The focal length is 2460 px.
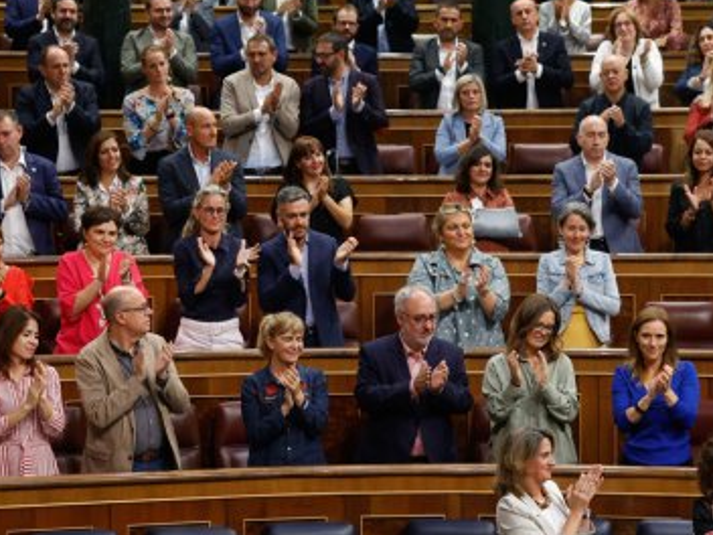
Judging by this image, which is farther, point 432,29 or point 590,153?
point 432,29

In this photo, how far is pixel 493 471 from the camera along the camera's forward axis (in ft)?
26.3

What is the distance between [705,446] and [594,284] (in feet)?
6.35

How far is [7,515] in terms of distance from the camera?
7793 millimetres

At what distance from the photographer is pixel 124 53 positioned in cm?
1169

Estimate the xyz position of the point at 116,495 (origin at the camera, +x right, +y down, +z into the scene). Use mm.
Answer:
(-768, 729, 7885)

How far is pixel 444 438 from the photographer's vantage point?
334 inches

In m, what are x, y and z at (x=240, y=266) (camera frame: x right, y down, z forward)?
(-0.43, 0.00, 9.09)

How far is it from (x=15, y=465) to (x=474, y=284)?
1.88 m

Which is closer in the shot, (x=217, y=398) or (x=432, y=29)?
(x=217, y=398)

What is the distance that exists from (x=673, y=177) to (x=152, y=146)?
7.51 ft

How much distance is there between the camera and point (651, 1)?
12.6 metres

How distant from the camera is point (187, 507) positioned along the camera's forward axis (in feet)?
26.1

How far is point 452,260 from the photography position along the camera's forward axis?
905 centimetres

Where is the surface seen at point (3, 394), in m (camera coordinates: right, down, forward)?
(-1.16, 0.41, 8.07)

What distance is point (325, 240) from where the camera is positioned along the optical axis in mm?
9214

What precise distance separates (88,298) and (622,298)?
7.34 feet

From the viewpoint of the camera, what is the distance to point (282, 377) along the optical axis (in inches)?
322

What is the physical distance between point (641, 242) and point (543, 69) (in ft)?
4.90

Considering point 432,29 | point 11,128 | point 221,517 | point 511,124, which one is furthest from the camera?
point 432,29

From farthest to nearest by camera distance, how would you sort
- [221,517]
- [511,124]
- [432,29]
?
[432,29] → [511,124] → [221,517]

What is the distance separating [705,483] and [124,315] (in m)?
2.06

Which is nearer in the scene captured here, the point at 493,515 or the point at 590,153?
the point at 493,515
